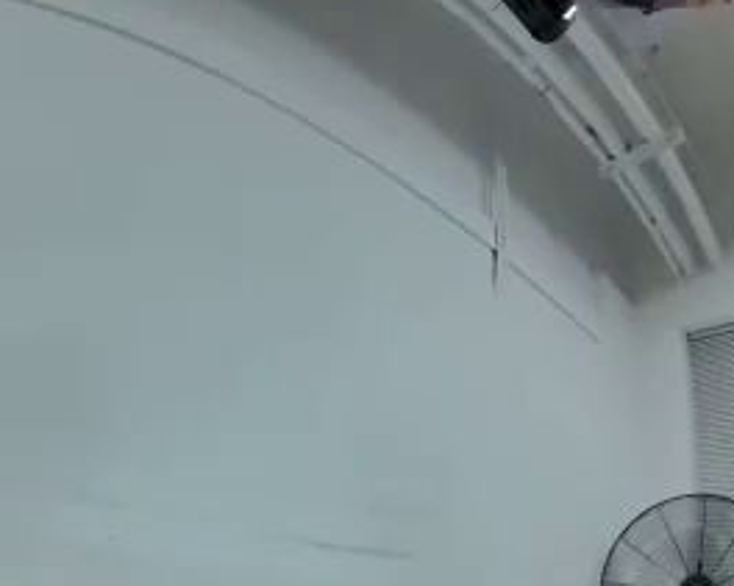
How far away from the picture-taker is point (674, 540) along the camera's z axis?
4.287 ft

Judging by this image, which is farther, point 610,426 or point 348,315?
point 610,426

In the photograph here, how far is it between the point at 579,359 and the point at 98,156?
1831 mm

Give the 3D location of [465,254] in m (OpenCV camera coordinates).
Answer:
(0.332, -0.137, 1.469)

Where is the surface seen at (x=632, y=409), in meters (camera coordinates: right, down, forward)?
(1.387, 0.519, 1.968)

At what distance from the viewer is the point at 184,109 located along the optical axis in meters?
1.010

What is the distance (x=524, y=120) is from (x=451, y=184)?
3.553 feet

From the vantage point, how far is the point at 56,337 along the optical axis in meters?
0.641

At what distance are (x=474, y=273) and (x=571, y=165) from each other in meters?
1.566

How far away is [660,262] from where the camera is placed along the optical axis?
94.38 inches

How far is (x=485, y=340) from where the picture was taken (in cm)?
136.4

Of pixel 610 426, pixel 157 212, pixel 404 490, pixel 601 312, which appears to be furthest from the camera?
pixel 601 312

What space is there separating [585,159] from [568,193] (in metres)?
0.502

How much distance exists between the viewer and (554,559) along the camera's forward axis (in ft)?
3.995

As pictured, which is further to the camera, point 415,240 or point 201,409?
point 415,240

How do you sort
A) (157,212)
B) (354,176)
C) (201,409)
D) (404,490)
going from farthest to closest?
1. (354,176)
2. (404,490)
3. (157,212)
4. (201,409)

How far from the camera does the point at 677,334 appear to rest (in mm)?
2105

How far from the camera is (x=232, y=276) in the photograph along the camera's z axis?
906mm

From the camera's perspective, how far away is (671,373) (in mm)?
2017

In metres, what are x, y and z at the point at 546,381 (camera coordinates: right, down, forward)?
(0.677, 0.304, 1.517)

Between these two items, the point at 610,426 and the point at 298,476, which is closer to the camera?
the point at 298,476

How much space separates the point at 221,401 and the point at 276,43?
3.821ft

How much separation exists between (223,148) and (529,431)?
1.260 m
